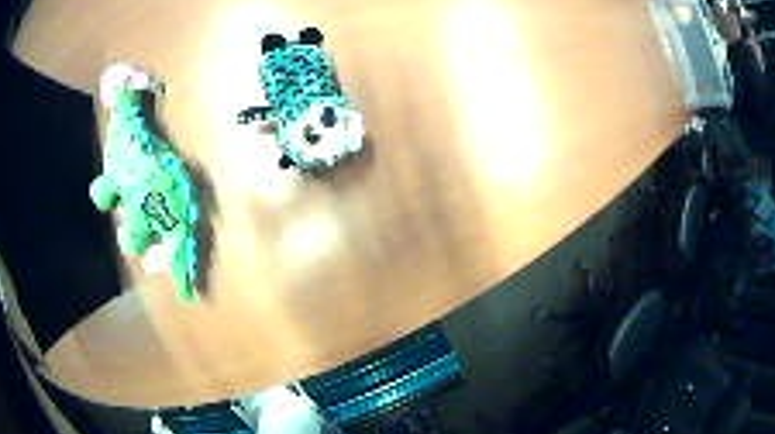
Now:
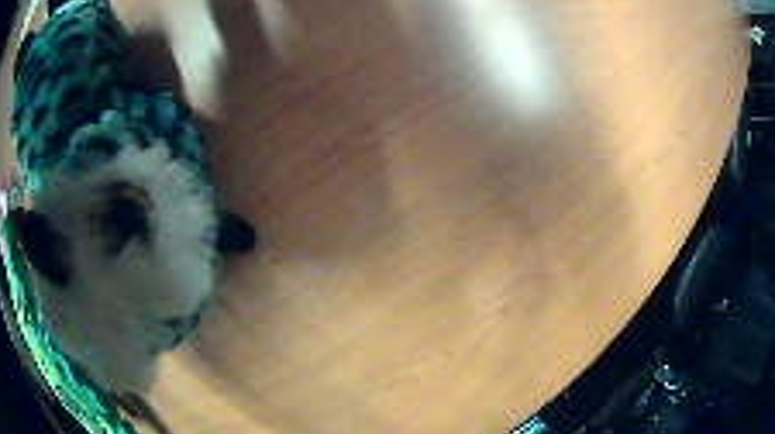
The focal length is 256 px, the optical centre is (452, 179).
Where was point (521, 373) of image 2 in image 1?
[438, 266]
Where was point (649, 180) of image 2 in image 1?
[520, 187]
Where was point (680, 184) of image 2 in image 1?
[550, 199]
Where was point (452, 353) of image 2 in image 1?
[407, 230]
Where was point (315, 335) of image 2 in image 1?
[358, 198]
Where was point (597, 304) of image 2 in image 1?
[484, 243]
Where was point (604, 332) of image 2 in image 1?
[492, 269]
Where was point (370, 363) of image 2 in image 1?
[373, 220]
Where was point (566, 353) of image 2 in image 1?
[465, 268]
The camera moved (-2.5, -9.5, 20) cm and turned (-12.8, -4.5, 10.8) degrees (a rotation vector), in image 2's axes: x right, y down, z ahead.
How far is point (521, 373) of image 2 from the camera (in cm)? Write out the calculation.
In image 1: (438, 266)
Lens distortion: too large to triangulate
Depth ≈ 14.6 cm
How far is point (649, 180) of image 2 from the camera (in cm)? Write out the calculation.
In image 1: (520, 187)
Lens distortion: too large to triangulate
Depth ≈ 16.6 cm
